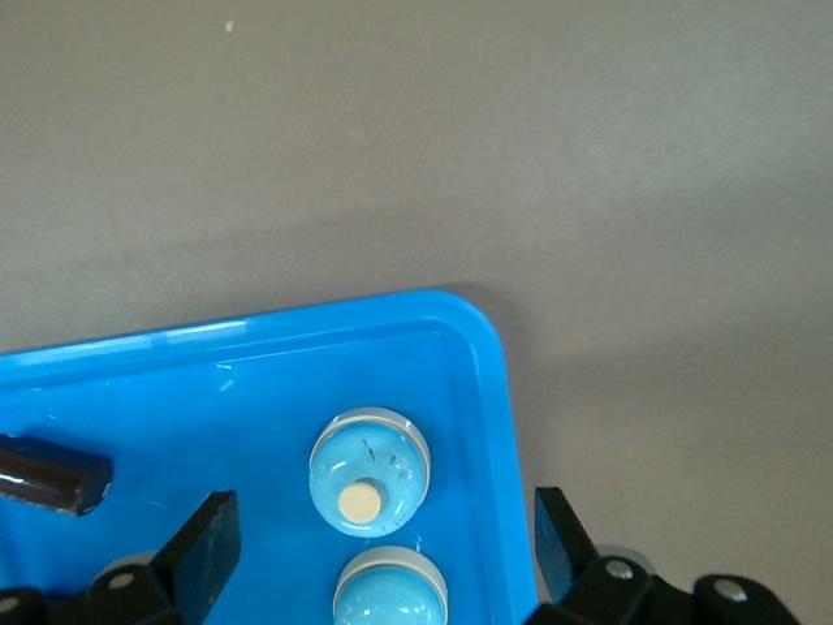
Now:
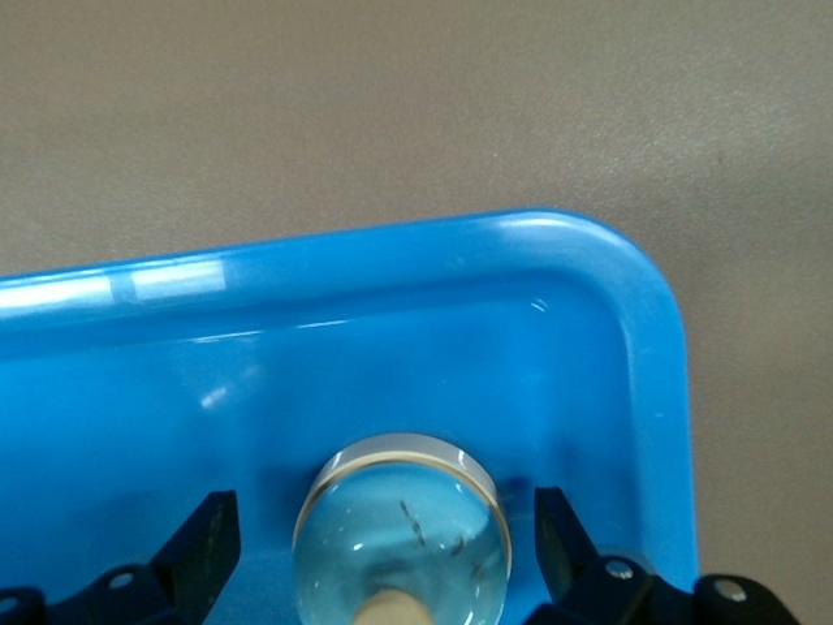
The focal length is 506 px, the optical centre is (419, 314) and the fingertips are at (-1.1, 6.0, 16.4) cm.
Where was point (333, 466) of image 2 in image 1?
[332, 424]
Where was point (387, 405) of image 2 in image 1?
[360, 390]
